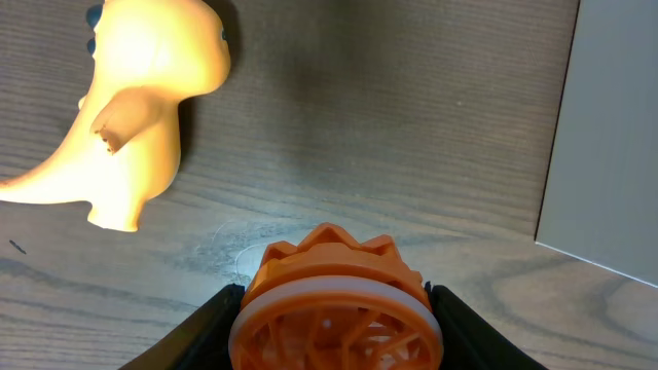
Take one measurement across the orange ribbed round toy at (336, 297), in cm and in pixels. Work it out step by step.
Actual size ≈ 4.1 cm
Edge pixels: (245, 297), (427, 297)
Size in pixels = 427 - 245 = 182 px
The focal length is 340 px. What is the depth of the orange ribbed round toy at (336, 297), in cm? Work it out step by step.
Depth = focal length · actual size / size in pixels = 340 · 4.1 / 182 = 7.7 cm
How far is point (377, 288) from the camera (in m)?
0.07
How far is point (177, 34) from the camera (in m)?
0.17
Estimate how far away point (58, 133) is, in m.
0.22
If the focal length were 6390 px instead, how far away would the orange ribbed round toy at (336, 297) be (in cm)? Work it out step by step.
Depth = focal length · actual size / size in pixels = 6390 · 4.1 / 182 = 144.0 cm
